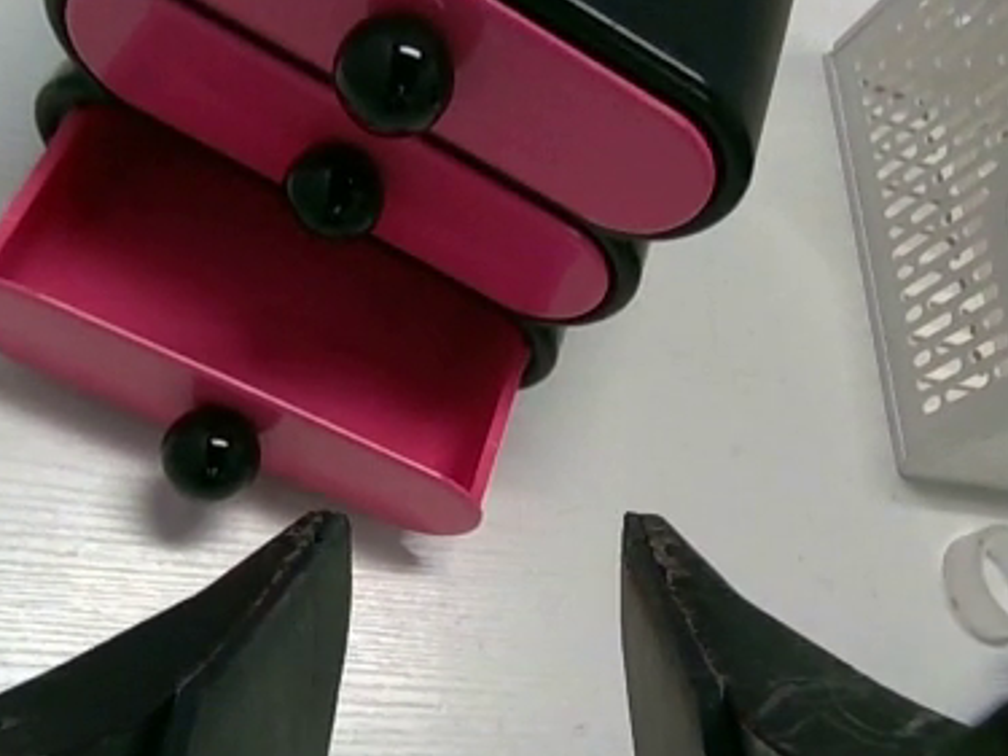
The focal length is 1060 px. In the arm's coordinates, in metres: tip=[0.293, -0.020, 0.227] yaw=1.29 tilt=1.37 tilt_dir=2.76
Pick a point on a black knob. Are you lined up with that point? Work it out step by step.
Black knob: at (393, 57)
Going straight down, the gripper lands at: (194, 751)
Gap right in the picture ≈ -0.001 m
Gap up in the picture ≈ 0.141 m
Picture right, in the arm's axes = (cos(yaw), sin(yaw)) = (cos(1.29), sin(1.29)) = (0.277, 0.961)
Picture up, in the arm's axes = (-sin(yaw), cos(yaw)) = (-0.961, 0.277)
Move = gap right · picture right + gap up · picture up = -0.001 · (0.277, 0.961) + 0.141 · (-0.961, 0.277) = (-0.136, 0.038) m
Target = tip + move = (0.293, -0.020) + (-0.136, 0.038) = (0.157, 0.018) m
Distance to move = √((-0.136)² + 0.038²) = 0.141 m
Lined up (within 0.02 m)? 0.141 ≥ 0.02, so no
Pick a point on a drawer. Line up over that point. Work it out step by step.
Drawer: at (149, 44)
Going straight down, the gripper lands at: (194, 751)
Gap right in the picture ≈ -0.056 m
Gap up in the picture ≈ 0.179 m
Picture right, in the arm's axes = (cos(yaw), sin(yaw)) = (cos(1.29), sin(1.29)) = (0.277, 0.961)
Picture up, in the arm's axes = (-sin(yaw), cos(yaw)) = (-0.961, 0.277)
Move = gap right · picture right + gap up · picture up = -0.056 · (0.277, 0.961) + 0.179 · (-0.961, 0.277) = (-0.188, -0.004) m
Target = tip + move = (0.293, -0.020) + (-0.188, -0.004) = (0.105, -0.024) m
Distance to move = √((-0.188)² + (-0.004)²) = 0.188 m
Already lined up (within 0.02 m)? 0.188 ≥ 0.02, so no
